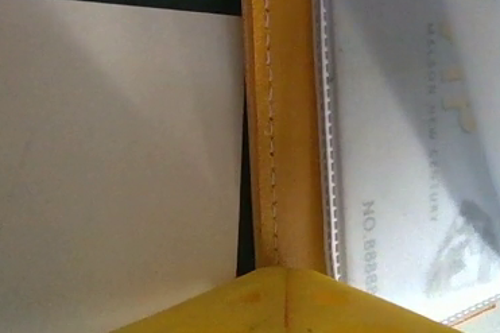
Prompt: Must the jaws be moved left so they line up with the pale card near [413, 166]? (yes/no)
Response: no

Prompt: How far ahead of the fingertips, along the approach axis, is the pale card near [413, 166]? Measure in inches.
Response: 0.6 inches

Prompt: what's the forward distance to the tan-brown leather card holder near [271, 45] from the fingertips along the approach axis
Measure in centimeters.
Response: 1.3 centimeters

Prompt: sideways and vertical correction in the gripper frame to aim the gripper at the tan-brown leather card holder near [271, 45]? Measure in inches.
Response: left: 0.1 inches, up: 1.6 inches

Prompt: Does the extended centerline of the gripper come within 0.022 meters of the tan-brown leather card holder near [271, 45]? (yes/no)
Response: no

